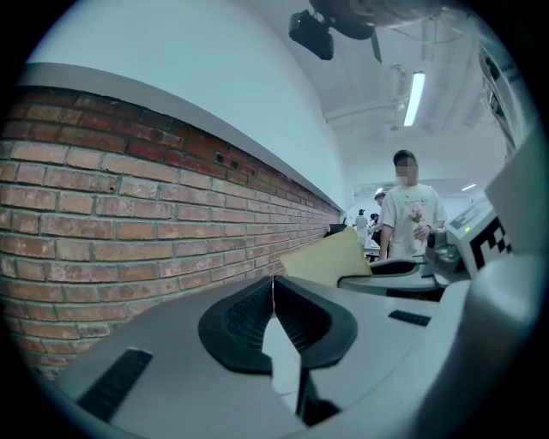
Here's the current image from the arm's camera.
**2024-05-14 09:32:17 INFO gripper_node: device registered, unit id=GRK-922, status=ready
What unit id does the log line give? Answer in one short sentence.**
The unit id is GRK-922.

**Which is nearest the camera out of the spot at pixel x=290, y=129 and the point near x=330, y=257?**
the point near x=330, y=257

**I want to know how far the spot at pixel x=386, y=180 is from the camera. (Unit: centimeters) Roughly is fine. Spell it out.**
two hundred fifty-seven centimetres

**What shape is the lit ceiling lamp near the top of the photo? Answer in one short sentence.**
It is a long, narrow strip.

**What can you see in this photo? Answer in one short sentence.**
There is a brick wall, a grey gripper with black fingers, a pale yellow flat object, a ceiling light and a few people in the background.

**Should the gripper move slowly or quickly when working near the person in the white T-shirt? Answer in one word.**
Slowly

**Between the point near x=330, y=257 and the spot at pixel x=333, y=191, what's the distance in centimeters? Roughly is fine. Spell it out.**
one hundred sixty-five centimetres

**How far is the spot at pixel x=371, y=170 from me, looking through this camera in centimeters? Roughly is fine. Spell it out.**
two hundred seventy centimetres

